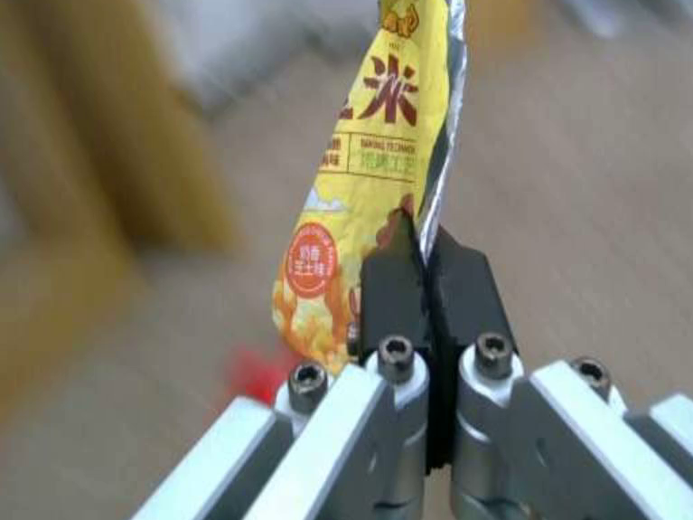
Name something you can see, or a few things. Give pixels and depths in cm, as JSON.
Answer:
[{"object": "yellow wrapper", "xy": [377, 172], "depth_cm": 16.4}]

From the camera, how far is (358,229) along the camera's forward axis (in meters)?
0.167

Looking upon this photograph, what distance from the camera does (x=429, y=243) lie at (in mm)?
132

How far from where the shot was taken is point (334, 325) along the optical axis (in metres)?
0.173

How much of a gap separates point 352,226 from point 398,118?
1.38 inches

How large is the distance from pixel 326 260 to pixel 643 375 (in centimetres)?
39.8

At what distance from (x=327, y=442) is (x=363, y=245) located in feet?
0.313

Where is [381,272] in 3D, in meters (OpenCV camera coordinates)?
(0.010, 0.002, 0.122)

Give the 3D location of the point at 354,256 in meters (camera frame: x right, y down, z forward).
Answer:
(0.003, -0.001, 0.167)

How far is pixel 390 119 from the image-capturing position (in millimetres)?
162

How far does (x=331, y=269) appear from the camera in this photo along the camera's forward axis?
173 millimetres

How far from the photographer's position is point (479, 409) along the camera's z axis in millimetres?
93

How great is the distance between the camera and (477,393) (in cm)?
9.2

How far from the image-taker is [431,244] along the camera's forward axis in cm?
13.2
